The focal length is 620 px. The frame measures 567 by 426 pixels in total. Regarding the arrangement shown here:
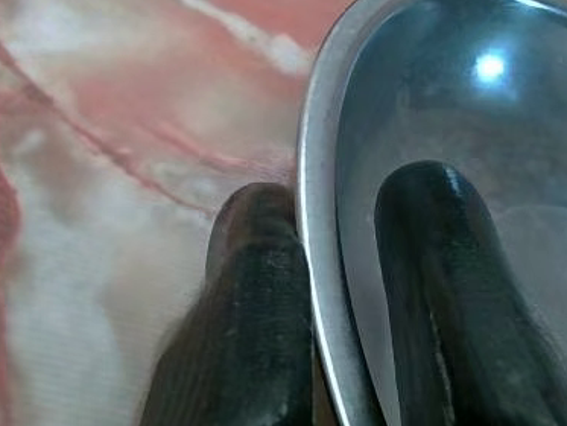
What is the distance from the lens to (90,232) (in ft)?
0.414

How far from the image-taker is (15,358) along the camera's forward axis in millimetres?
108

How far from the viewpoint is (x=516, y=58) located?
6.85 inches

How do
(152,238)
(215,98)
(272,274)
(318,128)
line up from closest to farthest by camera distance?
(272,274) < (318,128) < (152,238) < (215,98)

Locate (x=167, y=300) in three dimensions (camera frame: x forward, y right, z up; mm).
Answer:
(123, -23, -17)

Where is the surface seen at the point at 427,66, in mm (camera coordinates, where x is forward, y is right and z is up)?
(163, 39, 39)

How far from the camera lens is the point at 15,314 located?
112mm

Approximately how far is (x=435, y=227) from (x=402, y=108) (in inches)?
3.37

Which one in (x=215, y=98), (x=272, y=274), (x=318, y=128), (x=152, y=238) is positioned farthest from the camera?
(x=215, y=98)

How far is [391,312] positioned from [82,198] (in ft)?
0.237

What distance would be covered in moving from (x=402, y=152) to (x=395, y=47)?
2.7 centimetres

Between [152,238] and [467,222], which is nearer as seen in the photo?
[467,222]

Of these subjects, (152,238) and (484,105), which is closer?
(152,238)

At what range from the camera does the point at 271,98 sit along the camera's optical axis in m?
0.166

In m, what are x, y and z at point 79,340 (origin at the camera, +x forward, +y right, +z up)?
(0.113, -0.037, -0.023)

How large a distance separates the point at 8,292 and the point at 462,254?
82 mm

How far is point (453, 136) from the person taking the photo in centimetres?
17.0

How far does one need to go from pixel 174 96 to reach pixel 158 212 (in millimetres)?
36

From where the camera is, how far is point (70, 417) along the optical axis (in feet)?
0.346

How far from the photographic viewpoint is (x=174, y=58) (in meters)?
0.163

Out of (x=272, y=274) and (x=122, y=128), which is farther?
(x=122, y=128)

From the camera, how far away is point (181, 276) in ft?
0.417

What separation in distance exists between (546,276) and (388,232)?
93 millimetres
